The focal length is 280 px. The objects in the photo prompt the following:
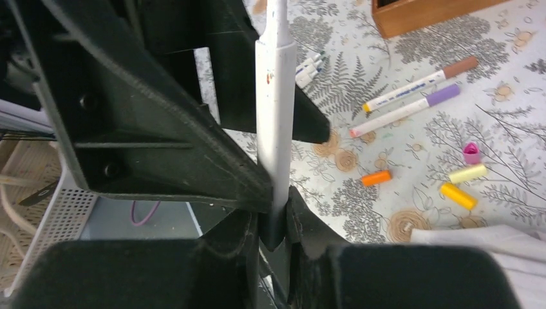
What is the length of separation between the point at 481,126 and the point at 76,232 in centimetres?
89.0

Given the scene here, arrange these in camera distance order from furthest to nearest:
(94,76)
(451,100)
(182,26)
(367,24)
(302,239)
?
(367,24)
(451,100)
(182,26)
(94,76)
(302,239)

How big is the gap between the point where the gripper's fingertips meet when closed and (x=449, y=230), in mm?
184

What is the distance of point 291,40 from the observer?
82mm

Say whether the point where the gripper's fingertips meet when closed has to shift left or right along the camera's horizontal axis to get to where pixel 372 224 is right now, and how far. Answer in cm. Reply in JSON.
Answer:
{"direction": "right", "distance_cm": 10.7}

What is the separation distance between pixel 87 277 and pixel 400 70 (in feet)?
1.229

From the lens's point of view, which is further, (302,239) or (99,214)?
(99,214)

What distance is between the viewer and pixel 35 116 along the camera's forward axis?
57.3 centimetres

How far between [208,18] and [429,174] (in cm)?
25.4

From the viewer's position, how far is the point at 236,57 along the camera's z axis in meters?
0.159

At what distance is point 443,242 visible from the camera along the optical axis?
0.783ft

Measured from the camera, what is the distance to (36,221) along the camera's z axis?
660mm

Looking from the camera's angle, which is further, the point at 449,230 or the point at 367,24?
the point at 367,24

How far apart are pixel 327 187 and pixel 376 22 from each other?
0.212 metres

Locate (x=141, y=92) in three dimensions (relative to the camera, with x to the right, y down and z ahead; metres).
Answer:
(-0.046, -0.022, 0.095)

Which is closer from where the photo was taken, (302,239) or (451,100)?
(302,239)

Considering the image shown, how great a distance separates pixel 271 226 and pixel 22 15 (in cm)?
11.2

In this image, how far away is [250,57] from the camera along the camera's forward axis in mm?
155

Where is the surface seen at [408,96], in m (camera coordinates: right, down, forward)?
(0.155, -0.072, 0.324)

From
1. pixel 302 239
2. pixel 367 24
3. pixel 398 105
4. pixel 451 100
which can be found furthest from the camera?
pixel 367 24

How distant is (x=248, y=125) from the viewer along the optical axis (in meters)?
0.174

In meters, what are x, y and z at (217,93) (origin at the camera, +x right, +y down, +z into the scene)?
(-0.036, -0.041, 0.176)

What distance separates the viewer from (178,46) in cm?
15.1

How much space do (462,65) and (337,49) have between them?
17.1 cm

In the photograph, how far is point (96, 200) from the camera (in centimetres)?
73.7

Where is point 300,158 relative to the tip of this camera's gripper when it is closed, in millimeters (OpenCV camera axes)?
(36, -16, 241)

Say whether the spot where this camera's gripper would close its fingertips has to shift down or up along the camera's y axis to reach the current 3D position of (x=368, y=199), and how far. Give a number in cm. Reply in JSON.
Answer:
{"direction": "down", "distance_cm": 3.0}
